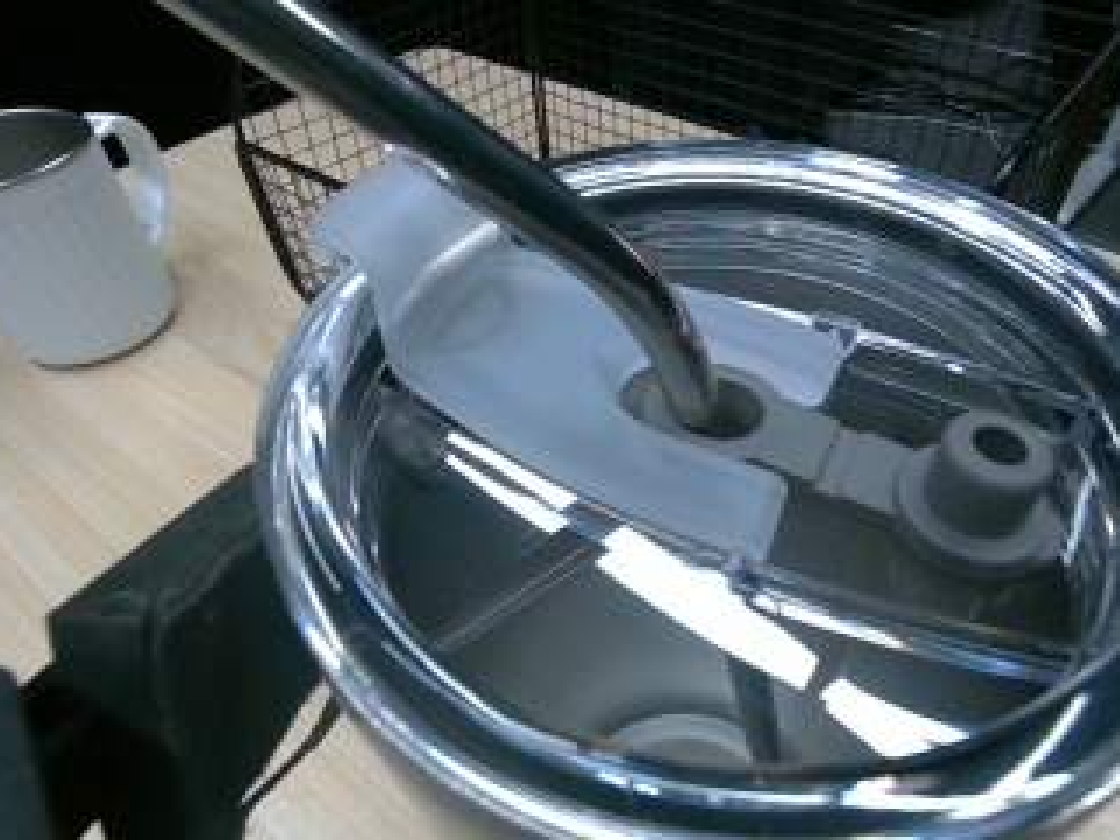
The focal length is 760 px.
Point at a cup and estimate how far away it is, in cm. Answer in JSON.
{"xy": [26, 218], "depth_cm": 33.0}
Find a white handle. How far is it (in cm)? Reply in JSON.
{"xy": [155, 166], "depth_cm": 42.6}
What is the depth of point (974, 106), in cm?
199.4
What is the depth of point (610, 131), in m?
0.57
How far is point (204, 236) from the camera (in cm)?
47.7
